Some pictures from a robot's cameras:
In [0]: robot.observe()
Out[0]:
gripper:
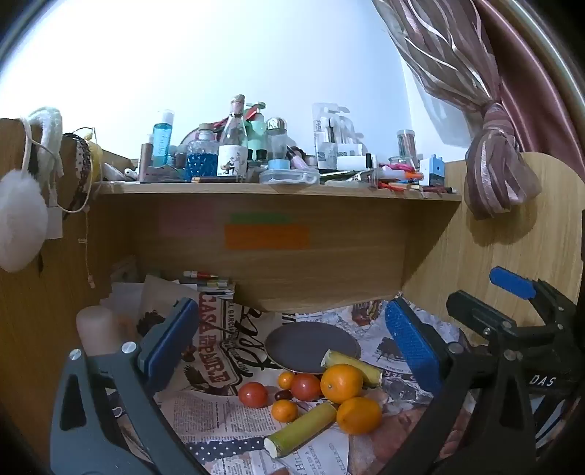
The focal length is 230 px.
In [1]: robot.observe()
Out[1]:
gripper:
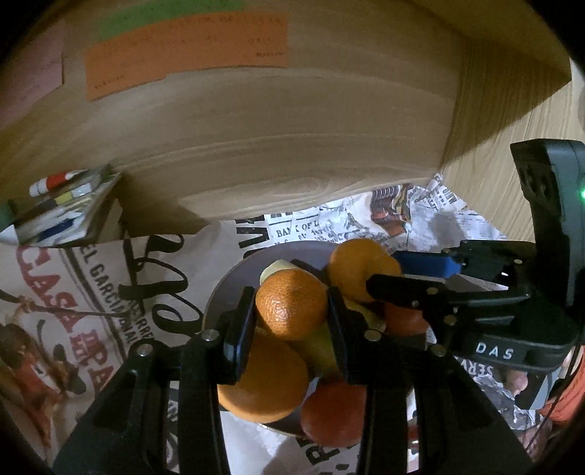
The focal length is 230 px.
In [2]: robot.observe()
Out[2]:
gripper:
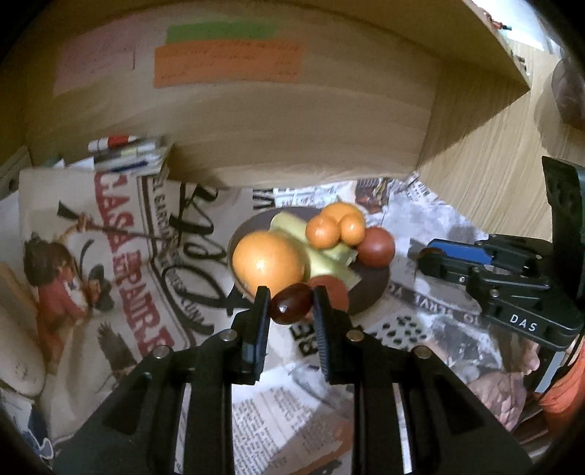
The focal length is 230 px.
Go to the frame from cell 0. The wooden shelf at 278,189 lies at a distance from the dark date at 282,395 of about 32.8 cm.
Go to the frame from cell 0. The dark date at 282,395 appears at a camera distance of 29.5 cm.
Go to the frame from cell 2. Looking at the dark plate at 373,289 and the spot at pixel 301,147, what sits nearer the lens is the dark plate at 373,289.
